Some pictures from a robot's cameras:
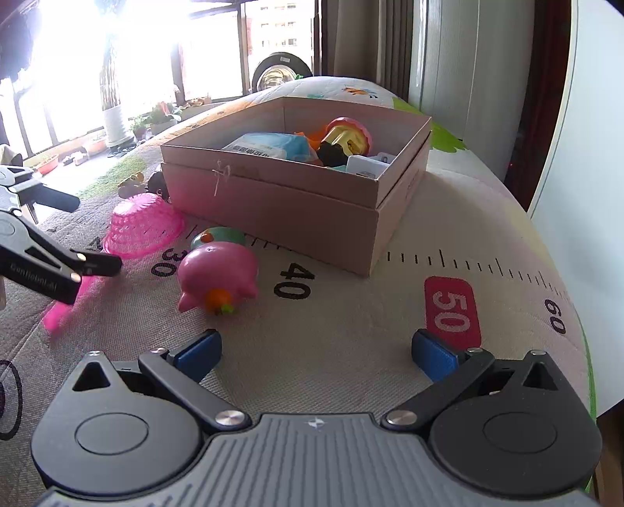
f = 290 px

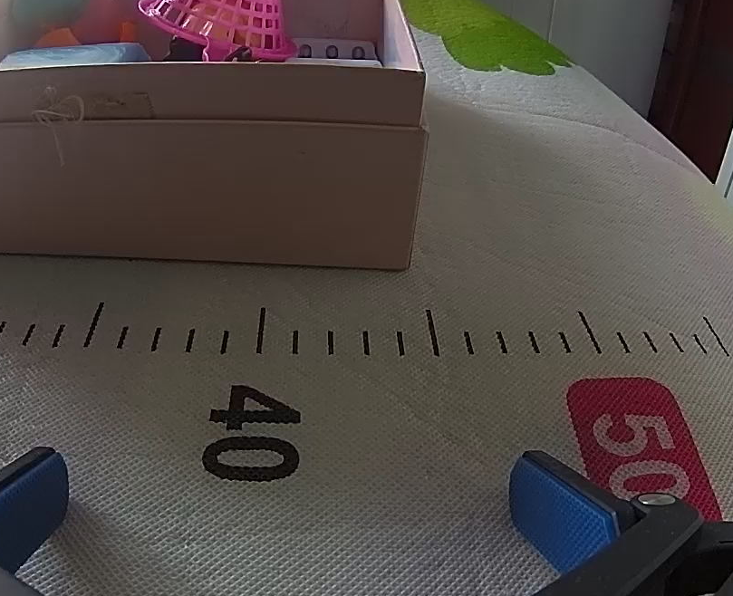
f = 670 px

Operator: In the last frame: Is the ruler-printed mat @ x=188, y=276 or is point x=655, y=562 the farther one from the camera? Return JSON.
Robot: {"estimate": "ruler-printed mat @ x=188, y=276"}
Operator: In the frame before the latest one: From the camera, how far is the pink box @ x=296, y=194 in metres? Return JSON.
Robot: {"estimate_m": 0.175}
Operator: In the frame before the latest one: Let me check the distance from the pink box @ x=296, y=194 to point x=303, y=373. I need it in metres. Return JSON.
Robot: {"estimate_m": 0.103}
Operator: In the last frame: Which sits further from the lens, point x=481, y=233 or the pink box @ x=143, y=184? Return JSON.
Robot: {"estimate": "point x=481, y=233"}
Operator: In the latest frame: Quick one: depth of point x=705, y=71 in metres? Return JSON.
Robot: {"estimate_m": 0.836}
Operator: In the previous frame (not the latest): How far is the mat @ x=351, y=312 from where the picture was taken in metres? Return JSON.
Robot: {"estimate_m": 0.171}
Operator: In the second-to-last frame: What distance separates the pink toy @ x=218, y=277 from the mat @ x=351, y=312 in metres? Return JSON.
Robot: {"estimate_m": 0.079}
